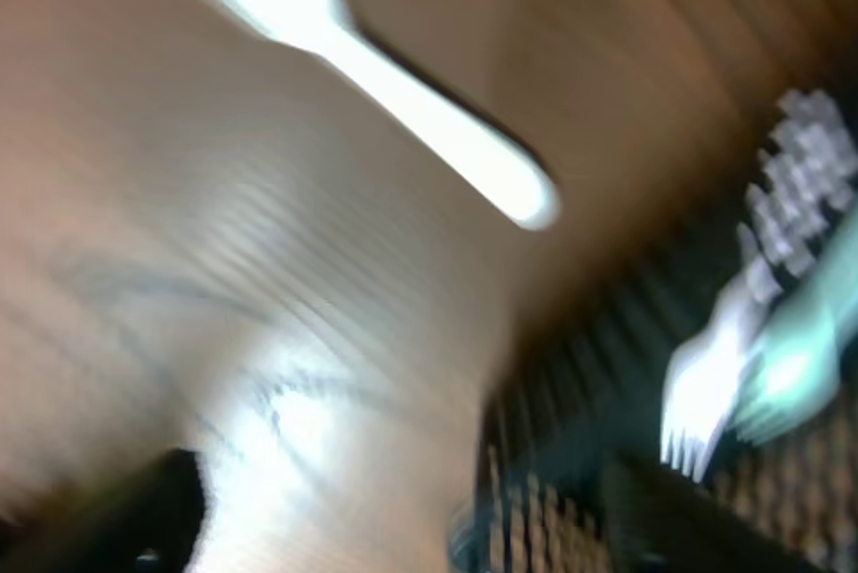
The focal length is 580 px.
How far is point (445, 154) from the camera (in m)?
0.232
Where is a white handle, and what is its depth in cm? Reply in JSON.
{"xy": [491, 161], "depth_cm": 23.2}
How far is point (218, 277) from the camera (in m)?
0.256
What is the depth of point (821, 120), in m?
0.219
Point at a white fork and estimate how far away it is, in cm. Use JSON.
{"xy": [284, 2], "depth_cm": 21.5}
